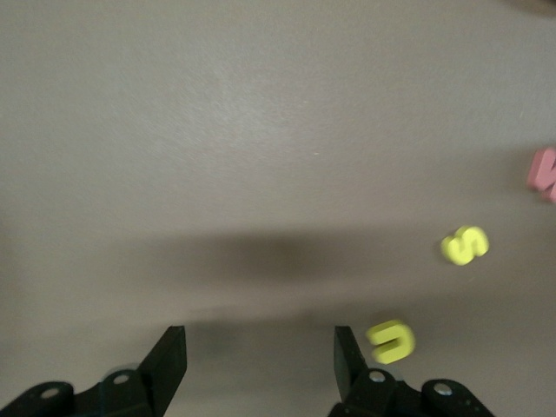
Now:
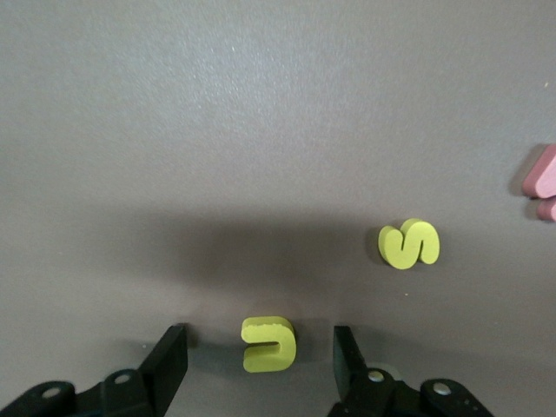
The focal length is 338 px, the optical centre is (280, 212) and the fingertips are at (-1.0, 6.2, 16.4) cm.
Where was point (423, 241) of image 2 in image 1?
[475, 240]
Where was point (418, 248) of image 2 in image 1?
[473, 246]
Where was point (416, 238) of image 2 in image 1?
[470, 240]
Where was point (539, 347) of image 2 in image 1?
out of view
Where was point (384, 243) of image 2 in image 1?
[448, 250]
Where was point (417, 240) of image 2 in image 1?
[471, 241]
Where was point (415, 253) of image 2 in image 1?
[472, 250]
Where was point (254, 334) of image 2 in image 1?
[381, 336]
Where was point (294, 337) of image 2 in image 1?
[409, 331]
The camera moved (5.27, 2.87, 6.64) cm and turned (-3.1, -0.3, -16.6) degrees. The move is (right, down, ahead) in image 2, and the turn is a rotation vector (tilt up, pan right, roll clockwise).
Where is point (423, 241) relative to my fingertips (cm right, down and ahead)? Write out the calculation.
In image 1: (475, 240)
Lens distortion: small
Corrected for the turn = (475, 240) rotated by (3.1, 0.3, 16.6) degrees = (462, 276)
Disparity in x = 462 − 423 = 39 px
Pixels from centre = 462 − 280 = 182 px
Depth = (focal length × move right − pixels from centre × move ahead) / disparity = (338 × 5.27 − 182 × 6.64) / 39 = (1781.26 − 1208.48) / 39 = 572.78 / 39 = 14.7 cm
Right of the camera = (x − centre x) × depth / focal length = (423 − 280) × 14.7 / 338 = 6.2 cm
Down from the camera = (y − centre y) × depth / focal length = (241 − 212) × 14.7 / 338 = 1.3 cm
From the fingertips = (right, down, depth) − fingertips = (6.2, 1.3, 14.7) − (-1.0, 6.2, 16.4) = (7.2, -4.9, -1.7) cm
Between the fingers? no
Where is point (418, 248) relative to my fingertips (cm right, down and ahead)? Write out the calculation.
In image 1: (473, 246)
Lens distortion: small
Corrected for the turn = (473, 246) rotated by (3.1, 0.3, 16.6) degrees = (459, 282)
Disparity in x = 459 − 418 = 41 px
Pixels from centre = 459 − 280 = 179 px
Depth = (focal length × move right − pixels from centre × move ahead) / disparity = (338 × 5.27 − 179 × 6.64) / 41 = (1781.26 − 1188.56) / 41 = 592.7 / 41 = 14.5 cm
Right of the camera = (x − centre x) × depth / focal length = (418 − 280) × 14.5 / 338 = 5.9 cm
Down from the camera = (y − centre y) × depth / focal length = (248 − 212) × 14.5 / 338 = 1.5 cm
From the fingertips = (right, down, depth) − fingertips = (5.9, 1.5, 14.5) − (-1.0, 6.2, 16.4) = (6.9, -4.7, -1.9) cm
Between the fingers? no
